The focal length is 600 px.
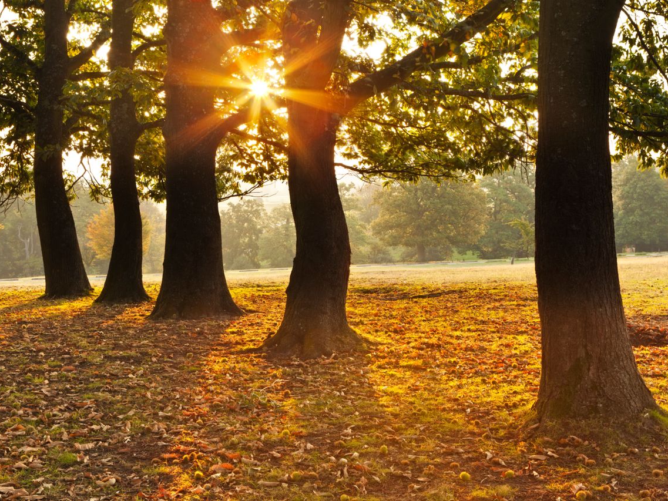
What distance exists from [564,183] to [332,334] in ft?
16.5

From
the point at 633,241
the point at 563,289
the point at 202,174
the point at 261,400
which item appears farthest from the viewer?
the point at 633,241

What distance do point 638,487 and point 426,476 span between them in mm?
1494

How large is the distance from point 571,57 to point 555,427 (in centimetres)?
315

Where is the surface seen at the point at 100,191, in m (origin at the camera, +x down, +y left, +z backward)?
(-2.23, 8.88, -22.74)

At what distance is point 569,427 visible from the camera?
5.12 metres

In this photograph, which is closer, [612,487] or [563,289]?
[612,487]

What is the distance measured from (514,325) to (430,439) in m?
7.15

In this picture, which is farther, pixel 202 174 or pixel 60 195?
pixel 60 195

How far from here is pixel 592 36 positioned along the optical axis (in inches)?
196

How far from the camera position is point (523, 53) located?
9168 mm

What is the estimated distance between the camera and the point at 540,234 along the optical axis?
17.2 feet

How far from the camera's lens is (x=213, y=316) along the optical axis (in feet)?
42.1

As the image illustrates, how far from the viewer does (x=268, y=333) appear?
10.8 meters

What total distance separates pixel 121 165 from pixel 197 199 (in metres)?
5.38

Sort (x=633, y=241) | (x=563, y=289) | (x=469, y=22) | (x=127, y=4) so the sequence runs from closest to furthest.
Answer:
(x=563, y=289)
(x=469, y=22)
(x=127, y=4)
(x=633, y=241)

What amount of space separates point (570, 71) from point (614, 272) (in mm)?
1757

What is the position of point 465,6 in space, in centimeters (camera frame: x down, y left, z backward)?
(-432, -232, -1062)

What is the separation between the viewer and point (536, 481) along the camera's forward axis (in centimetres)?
444

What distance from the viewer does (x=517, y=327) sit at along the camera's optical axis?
1172cm

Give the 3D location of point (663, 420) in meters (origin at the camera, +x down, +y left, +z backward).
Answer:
(1.49, -2.90, -5.27)

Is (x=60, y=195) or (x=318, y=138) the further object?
(x=60, y=195)

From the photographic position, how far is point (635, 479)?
435 cm
